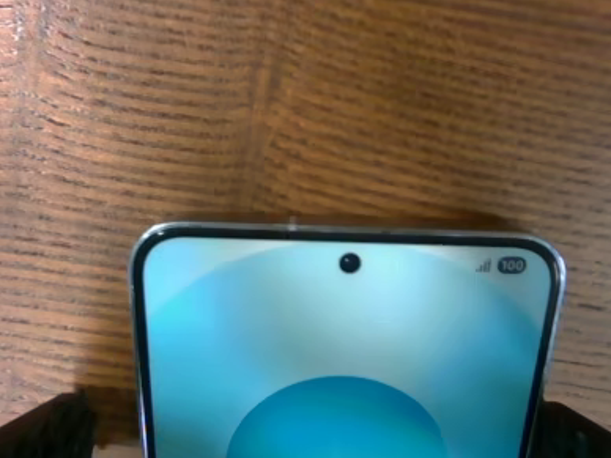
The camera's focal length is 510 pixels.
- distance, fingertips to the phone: 2 centimetres.
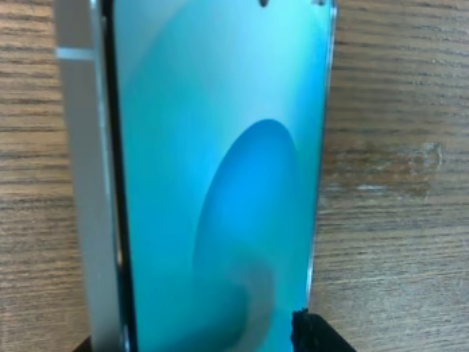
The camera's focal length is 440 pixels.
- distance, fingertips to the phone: 6 centimetres.
